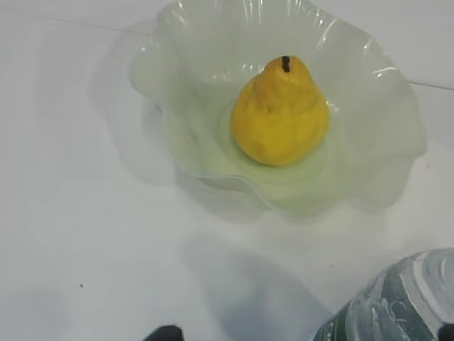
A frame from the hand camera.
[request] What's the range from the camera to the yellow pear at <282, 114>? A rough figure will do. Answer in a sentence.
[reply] The depth is 14 inches.
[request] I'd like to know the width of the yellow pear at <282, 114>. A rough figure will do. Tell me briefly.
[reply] About 3 inches.
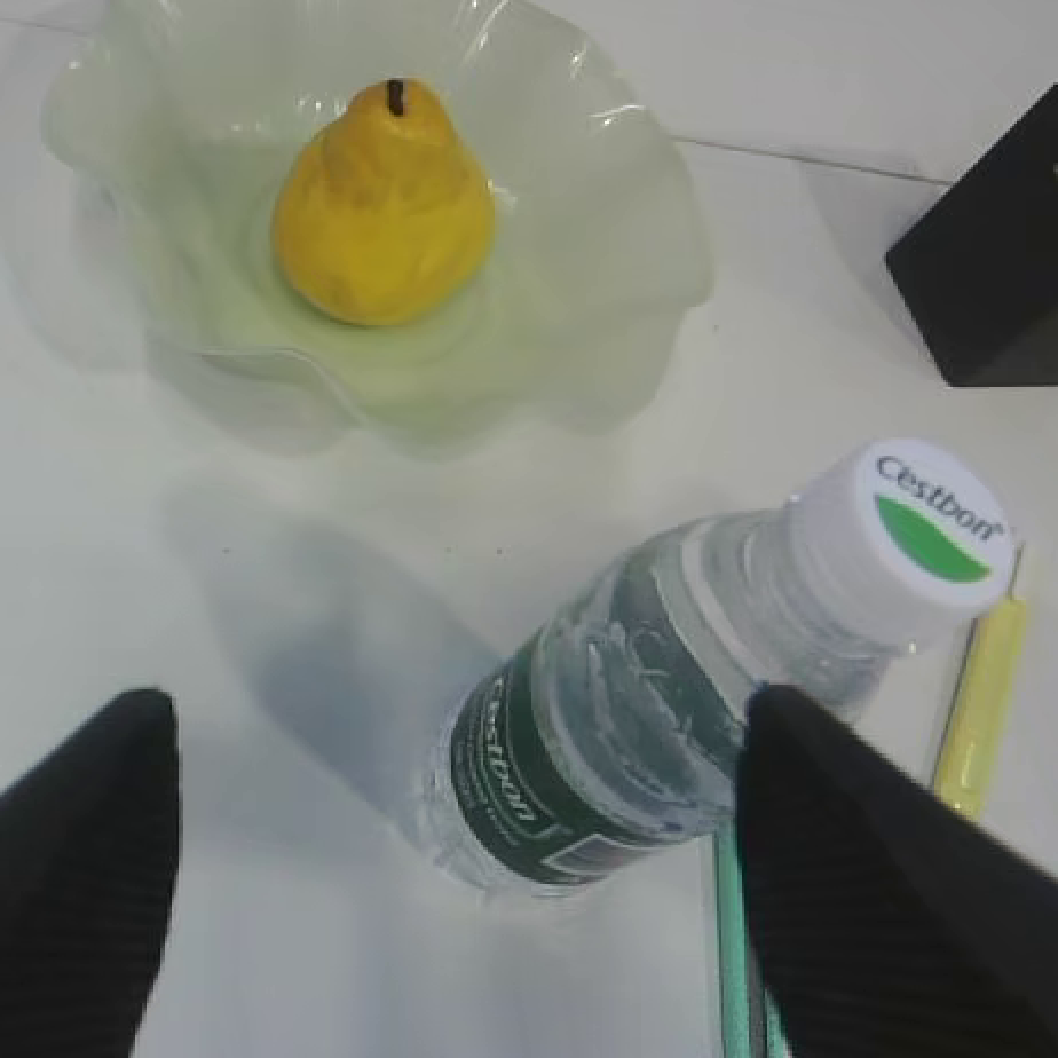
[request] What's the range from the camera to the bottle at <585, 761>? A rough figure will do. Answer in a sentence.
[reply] The depth is 9 inches.
